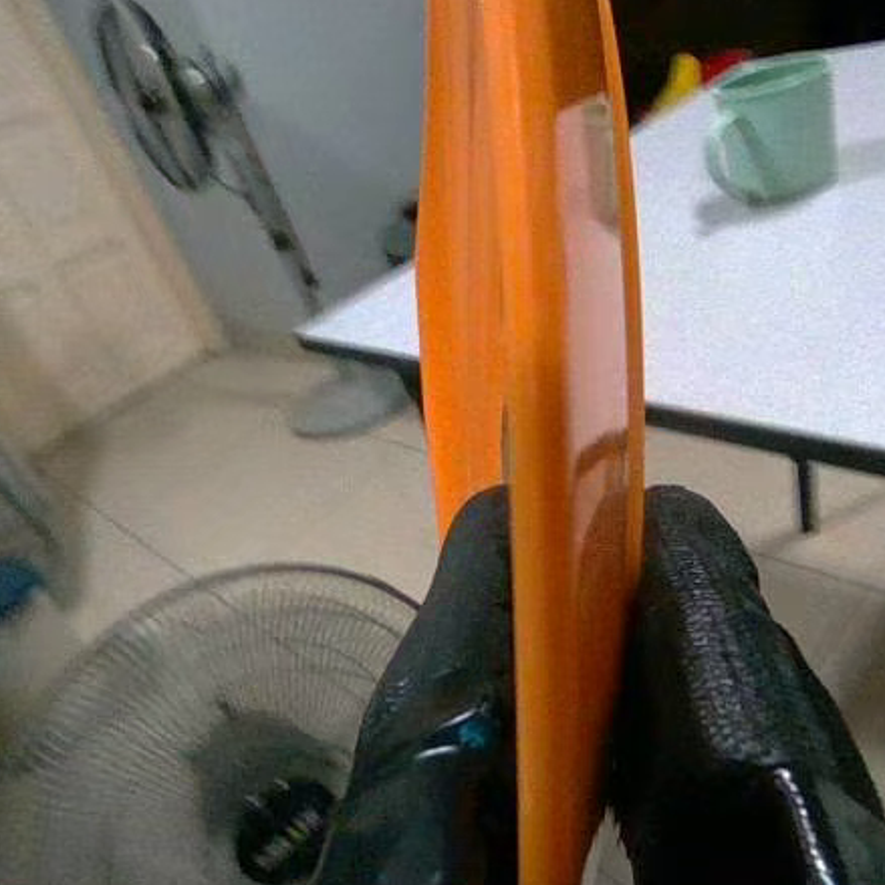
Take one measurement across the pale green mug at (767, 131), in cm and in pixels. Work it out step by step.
True size ≈ 8.8 cm
Opposite edges: (707, 135), (833, 127)
Size in pixels = √((833 − 707)² + (135 − 127)²) = 126 px
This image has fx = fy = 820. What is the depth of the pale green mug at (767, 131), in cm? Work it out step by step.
Depth = focal length × true size ÷ size in pixels = 820 × 8.8 ÷ 126 = 57.3 cm
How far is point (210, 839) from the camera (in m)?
0.680
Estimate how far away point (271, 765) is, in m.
0.711
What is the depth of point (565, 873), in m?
0.060
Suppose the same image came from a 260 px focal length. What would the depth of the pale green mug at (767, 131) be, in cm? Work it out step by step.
Depth = focal length × true size ÷ size in pixels = 260 × 8.8 ÷ 126 = 18.2 cm
